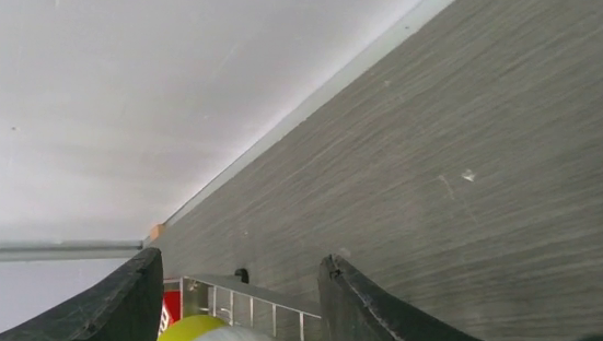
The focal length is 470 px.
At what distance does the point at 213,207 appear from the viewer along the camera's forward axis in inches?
22.93

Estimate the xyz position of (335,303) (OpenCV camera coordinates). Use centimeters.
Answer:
(0.8, 3.3, 11.8)

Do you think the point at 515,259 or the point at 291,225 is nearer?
the point at 515,259

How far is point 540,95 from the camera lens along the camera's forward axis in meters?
0.255

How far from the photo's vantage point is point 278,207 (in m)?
0.456

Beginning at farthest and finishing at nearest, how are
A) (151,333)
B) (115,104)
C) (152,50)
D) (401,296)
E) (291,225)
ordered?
(291,225) → (115,104) → (152,50) → (401,296) → (151,333)

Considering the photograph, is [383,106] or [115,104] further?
[115,104]

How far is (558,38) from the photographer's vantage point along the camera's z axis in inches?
9.83

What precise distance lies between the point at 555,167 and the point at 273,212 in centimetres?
27.2

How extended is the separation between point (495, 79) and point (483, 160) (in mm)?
45

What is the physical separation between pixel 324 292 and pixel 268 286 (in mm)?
343

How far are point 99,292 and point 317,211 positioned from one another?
312 millimetres

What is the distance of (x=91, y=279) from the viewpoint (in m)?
0.852

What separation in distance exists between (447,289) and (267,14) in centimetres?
21.2

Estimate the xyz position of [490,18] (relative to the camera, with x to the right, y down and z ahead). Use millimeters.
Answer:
(104, -84, 282)

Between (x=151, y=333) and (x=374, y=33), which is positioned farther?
(x=374, y=33)

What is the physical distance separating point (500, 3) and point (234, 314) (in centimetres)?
38.7

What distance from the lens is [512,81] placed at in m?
0.268

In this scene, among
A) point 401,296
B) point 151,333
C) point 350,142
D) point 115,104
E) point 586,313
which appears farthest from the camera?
point 115,104

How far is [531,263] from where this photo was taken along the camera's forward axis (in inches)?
9.92

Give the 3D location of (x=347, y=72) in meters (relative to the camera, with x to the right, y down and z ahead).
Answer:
(0.035, -0.077, 0.386)

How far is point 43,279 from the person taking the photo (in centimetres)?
79.9

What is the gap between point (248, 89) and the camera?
414 mm
